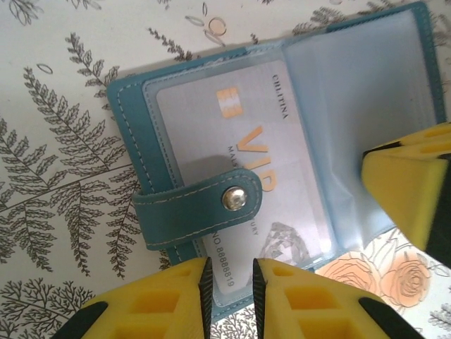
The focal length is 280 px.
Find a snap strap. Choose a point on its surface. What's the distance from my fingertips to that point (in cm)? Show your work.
Where the fingertips would meet: pixel (233, 270), depth ≈ 9.4 cm
Snap strap: pixel (196, 208), depth ≈ 9.9 cm
Forward = object depth - fingertip depth = 9.9 - 9.4 = 0.5 cm
Right of the fingertips ≈ -1.3 cm
Down from the fingertips ≈ -2.0 cm
Total distance = sqrt(forward^2 + right^2 + down^2) = sqrt(0.5^2 + (-1.3)^2 + (-2.0)^2) = 2.4 cm
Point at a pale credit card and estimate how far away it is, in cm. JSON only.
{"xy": [239, 155], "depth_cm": 11.0}
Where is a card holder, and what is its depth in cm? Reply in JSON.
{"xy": [134, 135], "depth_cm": 10.1}
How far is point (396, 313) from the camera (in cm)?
5.7
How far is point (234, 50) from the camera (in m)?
0.115
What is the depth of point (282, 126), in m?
0.114
